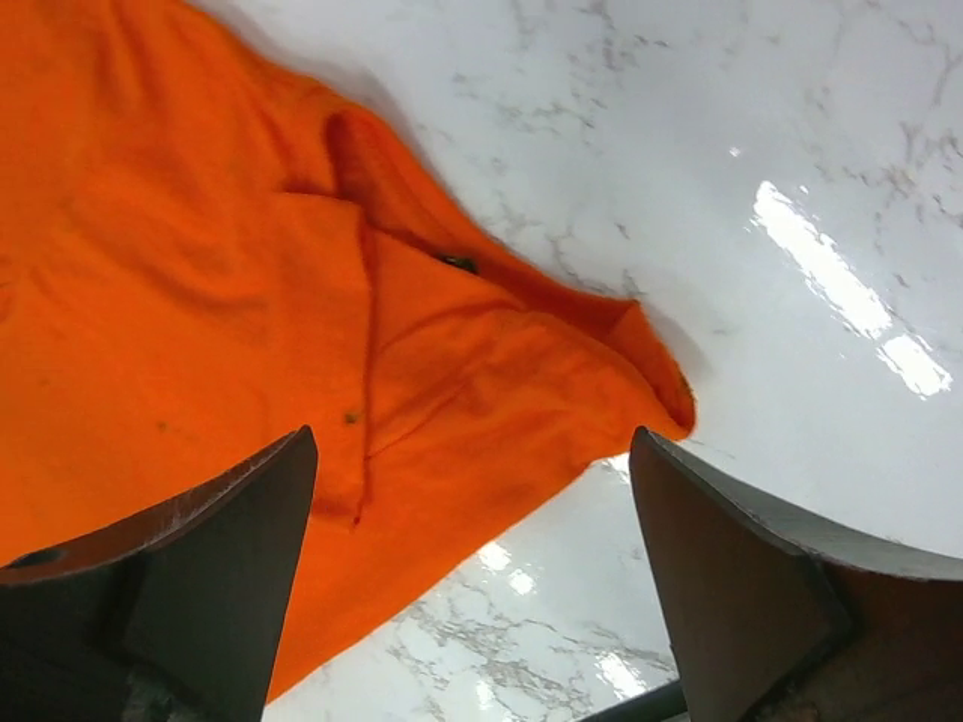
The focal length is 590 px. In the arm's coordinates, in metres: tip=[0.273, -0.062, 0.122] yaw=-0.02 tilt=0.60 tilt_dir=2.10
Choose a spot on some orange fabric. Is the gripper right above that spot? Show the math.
Orange fabric: at (221, 236)
Spot straight below the gripper: (543, 346)
Error right in the image ≈ -0.162 m
Error up in the image ≈ 0.030 m
Image right, in the arm's axes = (cos(yaw), sin(yaw)) = (cos(-0.02), sin(-0.02)) = (1.000, -0.020)
Image up, in the arm's axes = (-sin(yaw), cos(yaw)) = (0.020, 1.000)
Move = error right * image right + error up * image up = -0.162 * (1.000, -0.020) + 0.030 * (0.020, 1.000) = (-0.161, 0.033) m
Goal = tip + move = (0.273, -0.062) + (-0.161, 0.033) = (0.112, -0.029) m
Distance to move = sqrt((-0.161)^2 + 0.033^2) = 0.164 m
Lined up (within 0.02 m)? 0.164 >= 0.02, so no
